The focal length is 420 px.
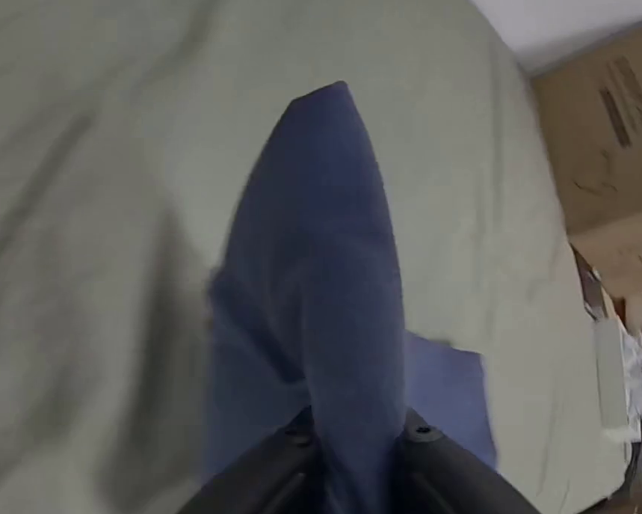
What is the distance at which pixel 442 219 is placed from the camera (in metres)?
0.478

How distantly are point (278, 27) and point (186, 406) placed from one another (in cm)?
33.7

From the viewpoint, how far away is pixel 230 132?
30.1cm

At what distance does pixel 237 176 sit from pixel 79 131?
0.375 ft

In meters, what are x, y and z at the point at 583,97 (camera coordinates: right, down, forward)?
(0.725, -0.440, 0.975)

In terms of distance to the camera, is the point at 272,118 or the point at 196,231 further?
the point at 272,118

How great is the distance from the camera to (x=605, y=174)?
2.829 feet

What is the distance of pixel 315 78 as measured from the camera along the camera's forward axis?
1.267 ft

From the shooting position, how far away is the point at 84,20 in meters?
0.234

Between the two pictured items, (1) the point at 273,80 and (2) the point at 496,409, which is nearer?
(1) the point at 273,80

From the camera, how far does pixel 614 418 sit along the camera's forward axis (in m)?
0.745

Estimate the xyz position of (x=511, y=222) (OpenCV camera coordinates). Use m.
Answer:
(0.305, -0.054, 0.634)

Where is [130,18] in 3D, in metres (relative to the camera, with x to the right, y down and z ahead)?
(-0.143, -0.170, 0.259)

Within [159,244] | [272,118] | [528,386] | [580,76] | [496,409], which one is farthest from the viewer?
[580,76]

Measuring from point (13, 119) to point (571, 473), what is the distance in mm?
847

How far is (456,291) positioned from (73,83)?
415 millimetres

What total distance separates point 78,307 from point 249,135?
179 mm

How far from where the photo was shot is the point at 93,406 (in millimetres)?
194

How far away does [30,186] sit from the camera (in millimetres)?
197

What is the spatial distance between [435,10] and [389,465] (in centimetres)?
82.3

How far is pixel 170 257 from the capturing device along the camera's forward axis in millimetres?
248

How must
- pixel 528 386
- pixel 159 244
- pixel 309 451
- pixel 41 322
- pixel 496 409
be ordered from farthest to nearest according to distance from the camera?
pixel 528 386
pixel 496 409
pixel 159 244
pixel 41 322
pixel 309 451

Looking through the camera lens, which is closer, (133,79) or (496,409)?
(133,79)
